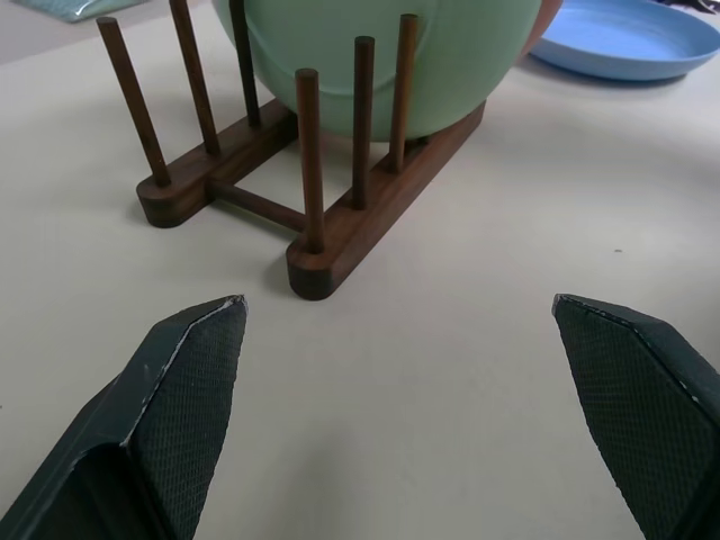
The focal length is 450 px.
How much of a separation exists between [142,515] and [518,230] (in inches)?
8.44

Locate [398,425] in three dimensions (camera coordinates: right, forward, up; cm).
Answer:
(1.3, 15.4, -5.3)

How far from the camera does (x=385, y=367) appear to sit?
0.17m

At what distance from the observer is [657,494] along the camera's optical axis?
6.8 centimetres

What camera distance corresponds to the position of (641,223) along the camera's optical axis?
239mm

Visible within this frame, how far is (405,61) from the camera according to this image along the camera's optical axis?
0.20 meters

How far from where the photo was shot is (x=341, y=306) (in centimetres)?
19.4

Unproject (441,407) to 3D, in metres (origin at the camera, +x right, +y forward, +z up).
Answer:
(0.029, 0.159, -0.049)

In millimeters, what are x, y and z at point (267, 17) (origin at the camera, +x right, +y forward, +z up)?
(-48, 226, 131)

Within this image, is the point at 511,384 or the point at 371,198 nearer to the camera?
the point at 511,384

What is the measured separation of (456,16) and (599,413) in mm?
166

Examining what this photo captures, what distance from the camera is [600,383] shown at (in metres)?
0.09

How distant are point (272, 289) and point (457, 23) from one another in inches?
5.47

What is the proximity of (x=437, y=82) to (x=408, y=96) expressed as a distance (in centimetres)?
1.4

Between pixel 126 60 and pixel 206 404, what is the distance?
0.573 ft

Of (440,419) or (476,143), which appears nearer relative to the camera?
(440,419)

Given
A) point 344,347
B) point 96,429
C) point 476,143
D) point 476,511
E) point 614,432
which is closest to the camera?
point 96,429

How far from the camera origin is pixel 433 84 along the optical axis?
0.21m

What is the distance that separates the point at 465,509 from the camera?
0.14 meters

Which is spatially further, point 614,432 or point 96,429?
point 614,432

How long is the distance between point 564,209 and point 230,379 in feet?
0.71

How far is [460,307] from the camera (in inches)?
7.68

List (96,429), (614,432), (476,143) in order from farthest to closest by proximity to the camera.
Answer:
(476,143) > (614,432) > (96,429)
